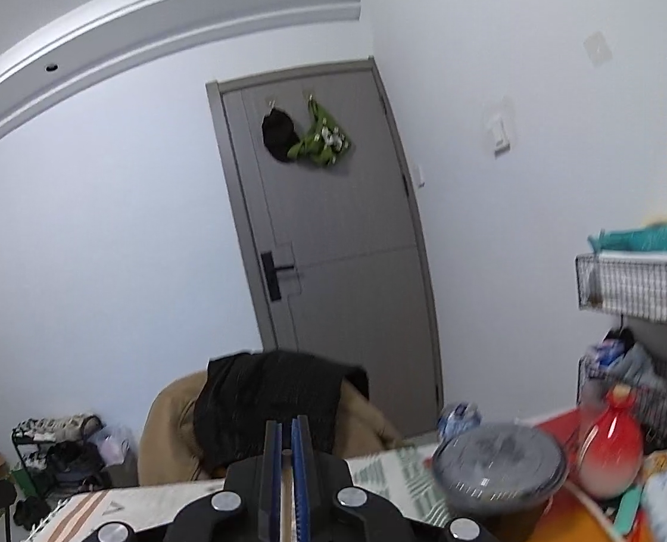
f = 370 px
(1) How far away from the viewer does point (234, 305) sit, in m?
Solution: Maybe 1.7 m.
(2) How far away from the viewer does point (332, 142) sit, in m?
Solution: Maybe 1.7 m.
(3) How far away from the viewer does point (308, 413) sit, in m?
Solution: Maybe 0.6 m.
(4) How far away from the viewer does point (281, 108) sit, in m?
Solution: Maybe 1.7 m.
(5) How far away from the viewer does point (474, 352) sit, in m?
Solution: Maybe 1.4 m.
